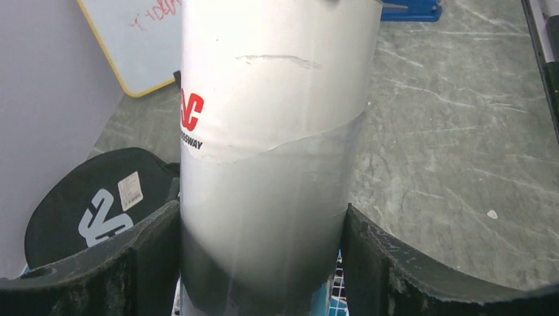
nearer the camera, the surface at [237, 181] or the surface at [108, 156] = the surface at [237, 181]
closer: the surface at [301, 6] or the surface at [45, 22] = the surface at [301, 6]
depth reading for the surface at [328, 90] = 9.5 centimetres
